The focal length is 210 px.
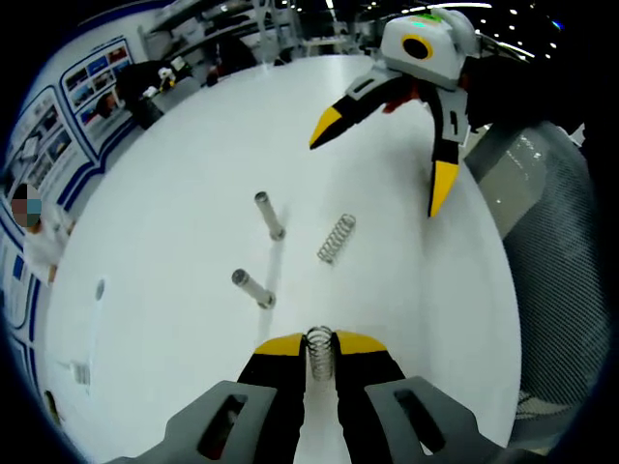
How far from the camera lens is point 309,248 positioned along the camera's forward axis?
7.96 inches

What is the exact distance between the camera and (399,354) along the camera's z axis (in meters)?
0.137

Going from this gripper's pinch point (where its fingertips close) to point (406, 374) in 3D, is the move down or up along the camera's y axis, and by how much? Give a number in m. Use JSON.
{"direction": "down", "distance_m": 0.053}

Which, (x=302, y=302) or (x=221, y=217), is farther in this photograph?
(x=221, y=217)

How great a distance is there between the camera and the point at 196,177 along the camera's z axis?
1.000ft

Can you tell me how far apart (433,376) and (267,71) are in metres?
1.337

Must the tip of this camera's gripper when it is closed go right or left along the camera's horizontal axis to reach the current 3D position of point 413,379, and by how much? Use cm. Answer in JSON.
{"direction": "right", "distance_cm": 3.2}

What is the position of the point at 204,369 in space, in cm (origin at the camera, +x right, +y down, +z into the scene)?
(-10.3, 12.5, 14.2)

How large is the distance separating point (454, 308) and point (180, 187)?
1.392 ft

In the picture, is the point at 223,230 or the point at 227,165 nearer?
the point at 223,230

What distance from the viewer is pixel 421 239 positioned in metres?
0.192

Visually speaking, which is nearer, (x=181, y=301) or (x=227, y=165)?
(x=181, y=301)

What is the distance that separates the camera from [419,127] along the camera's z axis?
0.319 m

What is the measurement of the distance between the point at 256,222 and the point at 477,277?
25.0 centimetres

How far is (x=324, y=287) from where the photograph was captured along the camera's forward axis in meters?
0.178

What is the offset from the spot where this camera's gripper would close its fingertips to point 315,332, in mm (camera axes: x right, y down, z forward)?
(-3, 1, 4)

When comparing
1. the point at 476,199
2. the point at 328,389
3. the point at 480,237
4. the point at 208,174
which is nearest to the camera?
the point at 328,389

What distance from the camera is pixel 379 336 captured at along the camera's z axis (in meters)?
0.148

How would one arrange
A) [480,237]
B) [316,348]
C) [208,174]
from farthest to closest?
[208,174] → [480,237] → [316,348]

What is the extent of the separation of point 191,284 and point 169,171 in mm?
298

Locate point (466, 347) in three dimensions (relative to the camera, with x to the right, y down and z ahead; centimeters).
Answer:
(13.6, 9.9, 12.5)

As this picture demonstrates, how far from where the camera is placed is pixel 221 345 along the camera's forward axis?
0.509 feet

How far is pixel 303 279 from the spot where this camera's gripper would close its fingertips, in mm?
73

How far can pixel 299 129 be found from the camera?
0.343m

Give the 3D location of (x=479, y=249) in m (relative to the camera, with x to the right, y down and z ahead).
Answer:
(0.184, 0.014, 0.174)

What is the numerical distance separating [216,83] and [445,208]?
4.836ft

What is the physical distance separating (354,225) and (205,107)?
2.521ft
